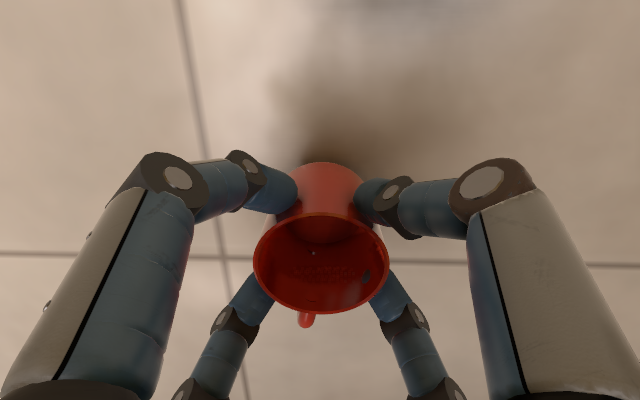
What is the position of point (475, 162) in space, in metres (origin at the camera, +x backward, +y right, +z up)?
(-0.223, 0.114, 0.027)

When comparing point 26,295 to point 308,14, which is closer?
point 308,14

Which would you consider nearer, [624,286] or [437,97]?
[437,97]

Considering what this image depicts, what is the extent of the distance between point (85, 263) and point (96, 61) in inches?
7.67

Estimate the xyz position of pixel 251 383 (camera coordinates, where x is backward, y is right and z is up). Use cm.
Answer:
(-35.5, -8.0, -21.3)

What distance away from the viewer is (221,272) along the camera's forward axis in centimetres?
27.7

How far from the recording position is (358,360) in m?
0.332

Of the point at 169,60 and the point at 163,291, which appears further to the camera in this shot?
the point at 169,60

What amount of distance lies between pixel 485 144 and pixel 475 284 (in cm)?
17.8

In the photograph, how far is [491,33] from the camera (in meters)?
0.185

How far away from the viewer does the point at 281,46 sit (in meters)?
0.190

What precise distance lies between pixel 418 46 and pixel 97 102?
0.216m

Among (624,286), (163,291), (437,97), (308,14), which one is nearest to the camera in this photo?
(163,291)

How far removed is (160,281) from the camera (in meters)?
0.065

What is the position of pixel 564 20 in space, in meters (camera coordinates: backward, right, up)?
(-0.181, 0.145, 0.106)

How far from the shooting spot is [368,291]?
0.169 m

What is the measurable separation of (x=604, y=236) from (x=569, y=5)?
7.24 inches

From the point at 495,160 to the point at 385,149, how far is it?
133 millimetres

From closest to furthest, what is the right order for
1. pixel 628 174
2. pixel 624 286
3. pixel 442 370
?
pixel 442 370, pixel 628 174, pixel 624 286

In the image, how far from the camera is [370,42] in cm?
18.8

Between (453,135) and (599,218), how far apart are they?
145mm

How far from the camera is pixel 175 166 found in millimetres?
92

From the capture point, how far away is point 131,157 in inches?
8.92
